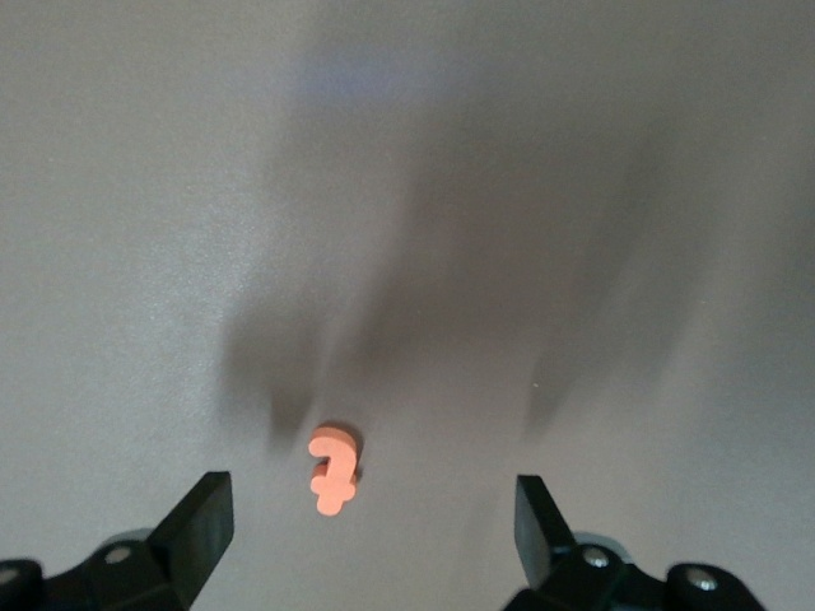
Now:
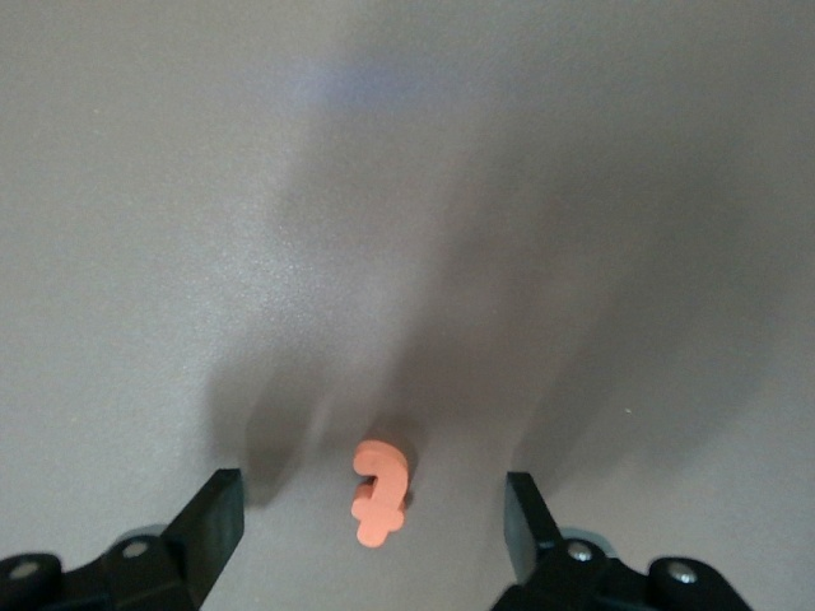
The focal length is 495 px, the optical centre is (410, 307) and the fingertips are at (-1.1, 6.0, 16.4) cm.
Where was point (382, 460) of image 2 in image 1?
[333, 443]
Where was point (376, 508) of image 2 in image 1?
[331, 483]
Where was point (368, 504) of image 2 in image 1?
[324, 480]
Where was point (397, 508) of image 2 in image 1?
[349, 481]
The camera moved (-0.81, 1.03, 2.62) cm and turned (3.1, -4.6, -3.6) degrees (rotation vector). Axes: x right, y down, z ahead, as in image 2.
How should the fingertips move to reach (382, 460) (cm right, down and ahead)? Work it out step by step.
Same point in image 1: (333, 443)
Lens distortion: small
Corrected for the turn = (333, 443) rotated by (-3.1, 4.6, 3.6) degrees = (363, 467)
Shift in x = 363 − 382 = -19 px
Pixels from centre = 363 − 410 = -47 px
Depth = (focal length × move right − pixels from centre × move ahead) ÷ shift = (495 × (-0.81) − (-47) × 2.62) ÷ (-19) = (-400.95 − (-123.14)) ÷ (-19) = -277.81 ÷ (-19) = 14.6 cm
Right of the camera = (x − centre x) × depth ÷ focal length = (382 − 410) × 14.6 ÷ 495 = -0.8 cm
Down from the camera = (y − centre y) × depth ÷ focal length = (460 − 307) × 14.6 ÷ 495 = 4.5 cm
Offset = (right, down, depth) − fingertips = (-0.8, 4.5, 14.6) − (-1.1, 6.0, 16.4) = (0.3, -1.5, -1.8) cm
Between the fingers? maybe
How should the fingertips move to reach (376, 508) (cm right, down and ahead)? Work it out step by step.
Same point in image 1: (331, 483)
Lens distortion: small
Corrected for the turn = (331, 483) rotated by (-3.1, 4.6, 3.6) degrees = (358, 508)
Shift in x = 358 − 376 = -18 px
Pixels from centre = 358 − 410 = -52 px
Depth = (focal length × move right − pixels from centre × move ahead) ÷ shift = (495 × (-0.81) − (-52) × 2.62) ÷ (-18) = (-400.95 − (-136.24)) ÷ (-18) = -264.71 ÷ (-18) = 14.7 cm
Right of the camera = (x − centre x) × depth ÷ focal length = (376 − 410) × 14.7 ÷ 495 = -1.0 cm
Down from the camera = (y − centre y) × depth ÷ focal length = (508 − 307) × 14.7 ÷ 495 = 6.0 cm
Offset = (right, down, depth) − fingertips = (-1.0, 6.0, 14.7) − (-1.1, 6.0, 16.4) = (0.1, 0.0, -1.7) cm
Between the fingers? yes
